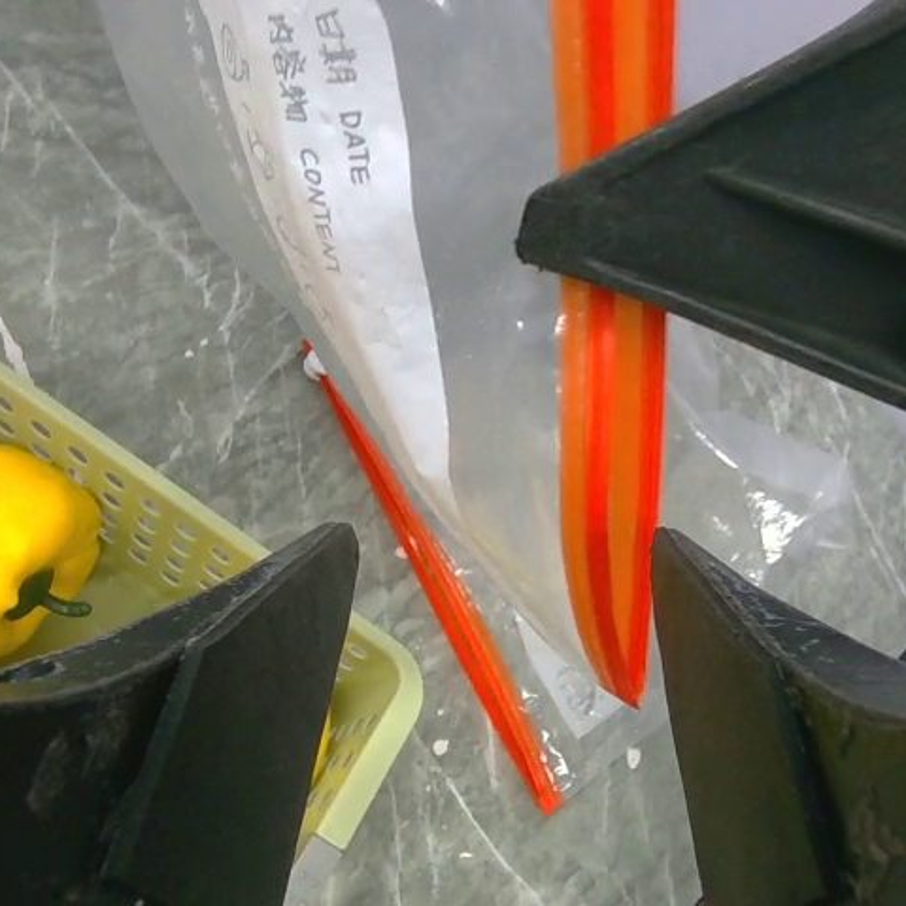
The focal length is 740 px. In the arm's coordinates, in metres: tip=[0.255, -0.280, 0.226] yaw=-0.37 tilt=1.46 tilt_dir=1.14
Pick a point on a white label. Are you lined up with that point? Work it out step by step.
White label: pixel (308, 65)
Spot straight below the gripper: (297, 746)
Error right in the image ≈ -0.066 m
Error up in the image ≈ 0.063 m
Image right, in the arm's axes = (cos(yaw), sin(yaw)) = (cos(-0.37), sin(-0.37)) = (0.932, -0.362)
Image up, in the arm's axes = (-sin(yaw), cos(yaw)) = (0.362, 0.932)
Move = error right × image right + error up × image up = -0.066 × (0.932, -0.362) + 0.063 × (0.362, 0.932) = (-0.039, 0.083) m
Goal = tip + move = (0.255, -0.280) + (-0.039, 0.083) = (0.216, -0.197) m
Length of the move = √((-0.039)² + 0.083²) = 0.092 m
Lined up (within 0.02 m)? 0.092 ≥ 0.02, so no
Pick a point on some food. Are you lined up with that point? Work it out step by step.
Food: pixel (14, 527)
Spot straight below the gripper: (297, 746)
Error right in the image ≈ -0.114 m
Error up in the image ≈ 0.043 m
Image right, in the arm's axes = (cos(yaw), sin(yaw)) = (cos(-0.37), sin(-0.37)) = (0.932, -0.362)
Image up, in the arm's axes = (-sin(yaw), cos(yaw)) = (0.362, 0.932)
Move = error right × image right + error up × image up = -0.114 × (0.932, -0.362) + 0.043 × (0.362, 0.932) = (-0.091, 0.081) m
Goal = tip + move = (0.255, -0.280) + (-0.091, 0.081) = (0.164, -0.199) m
Length of the move = √((-0.091)² + 0.081²) = 0.122 m
Lined up (within 0.02 m)? 0.122 ≥ 0.02, so no
